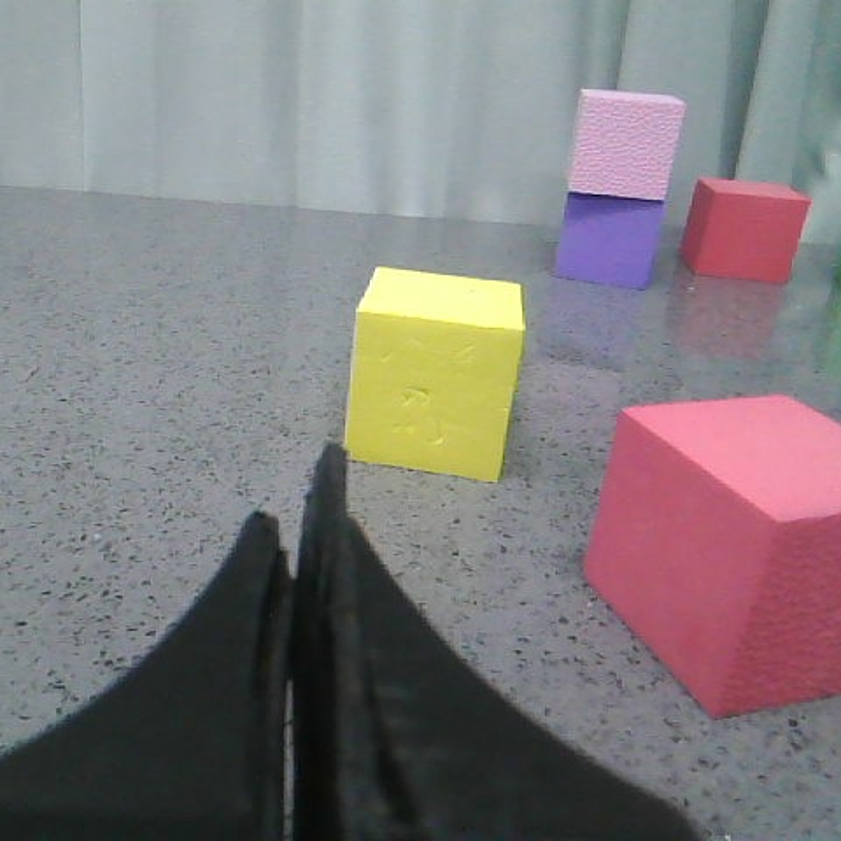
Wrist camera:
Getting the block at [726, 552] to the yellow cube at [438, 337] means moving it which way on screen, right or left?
Left
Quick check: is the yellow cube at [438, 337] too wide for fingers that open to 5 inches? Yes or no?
No
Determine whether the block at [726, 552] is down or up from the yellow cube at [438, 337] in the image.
Down
